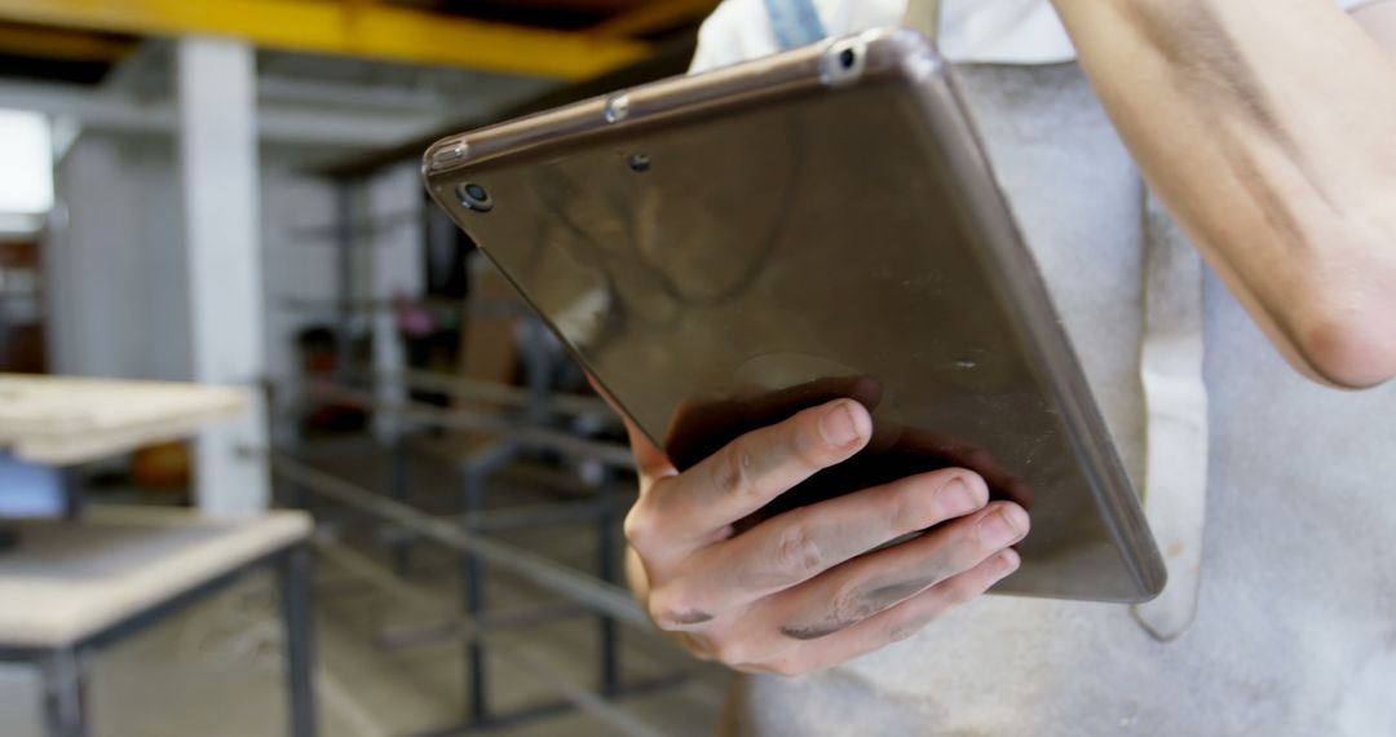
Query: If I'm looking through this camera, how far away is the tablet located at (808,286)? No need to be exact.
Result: Roughly 39 centimeters.
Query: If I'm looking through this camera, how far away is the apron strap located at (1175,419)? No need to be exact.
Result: Roughly 54 centimeters.
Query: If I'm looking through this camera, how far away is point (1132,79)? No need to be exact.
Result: Roughly 42 centimeters.
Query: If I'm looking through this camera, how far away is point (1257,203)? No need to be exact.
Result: Roughly 40 centimeters.
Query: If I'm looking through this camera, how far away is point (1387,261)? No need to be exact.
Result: Roughly 39 centimeters.
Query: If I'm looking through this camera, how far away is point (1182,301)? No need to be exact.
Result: Roughly 54 centimeters.
